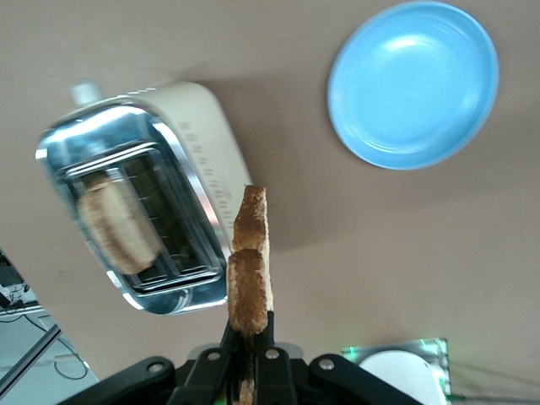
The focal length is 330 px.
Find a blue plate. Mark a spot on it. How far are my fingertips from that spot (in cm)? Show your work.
Where the fingertips would meet: at (252, 329), depth ≈ 16.4 cm
Blue plate: at (413, 83), depth ≈ 41.6 cm
Ahead = object depth − fingertip depth = 41.6 − 16.4 = 25.2 cm
Right of the fingertips ≈ 19.1 cm
Down from the fingertips ≈ -21.9 cm
Straight-line distance = √(ahead² + right² + down²) = √(25.2² + 19.1² + (-21.9)²) = 38.5 cm
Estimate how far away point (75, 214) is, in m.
0.346
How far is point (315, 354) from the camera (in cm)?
65.7
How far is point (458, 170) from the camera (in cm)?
46.5
